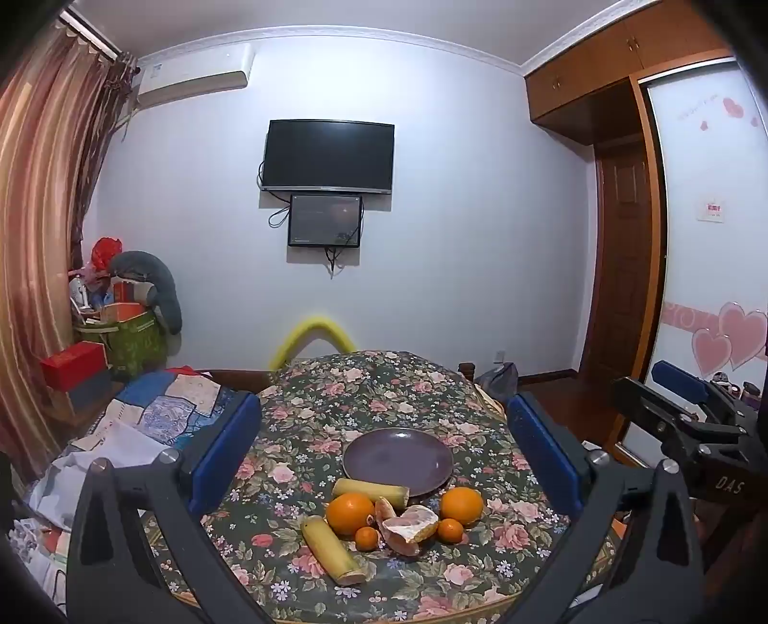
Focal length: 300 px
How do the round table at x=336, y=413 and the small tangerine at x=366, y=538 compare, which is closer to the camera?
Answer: small tangerine
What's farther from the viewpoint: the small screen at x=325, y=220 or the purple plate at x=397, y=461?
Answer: small screen
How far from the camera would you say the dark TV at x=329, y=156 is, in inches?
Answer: 57.6
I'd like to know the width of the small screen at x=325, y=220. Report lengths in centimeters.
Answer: 40.7
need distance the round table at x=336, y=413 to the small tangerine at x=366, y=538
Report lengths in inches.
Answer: 15.6
